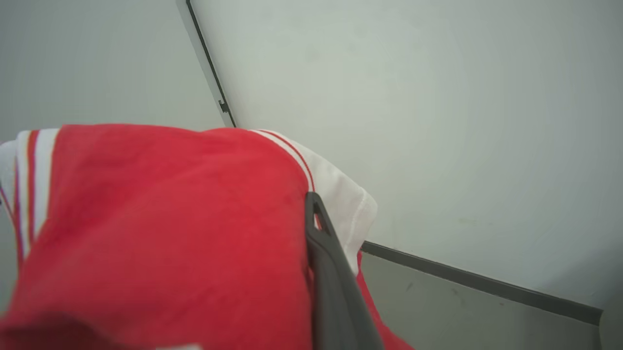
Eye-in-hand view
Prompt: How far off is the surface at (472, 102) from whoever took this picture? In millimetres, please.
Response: The camera is 379 mm from the surface at (472, 102).

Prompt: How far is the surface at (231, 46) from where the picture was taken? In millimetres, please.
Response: Maybe 638 mm.

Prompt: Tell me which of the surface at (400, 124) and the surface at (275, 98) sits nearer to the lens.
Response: I'd say the surface at (400, 124).

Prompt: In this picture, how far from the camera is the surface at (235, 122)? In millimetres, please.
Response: It's about 693 mm away.

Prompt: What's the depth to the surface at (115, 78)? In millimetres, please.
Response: Roughly 458 mm from the viewpoint.

